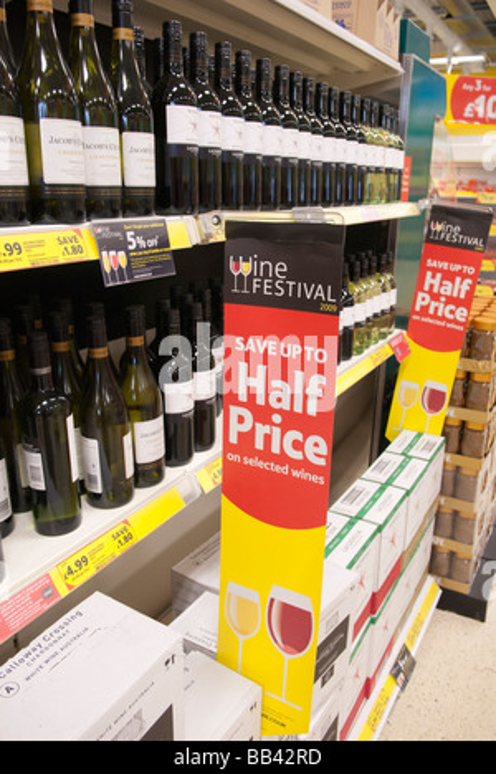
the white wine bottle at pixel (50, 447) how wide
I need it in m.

0.073

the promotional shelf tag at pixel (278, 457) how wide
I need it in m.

0.146

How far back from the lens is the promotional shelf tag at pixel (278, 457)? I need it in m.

1.045

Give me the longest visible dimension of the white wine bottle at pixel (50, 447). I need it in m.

0.299

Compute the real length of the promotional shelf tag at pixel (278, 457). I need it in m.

0.710

